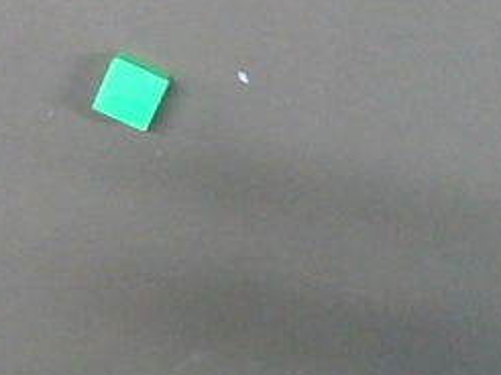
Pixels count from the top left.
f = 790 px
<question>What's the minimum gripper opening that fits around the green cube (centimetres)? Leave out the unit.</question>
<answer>4.0</answer>
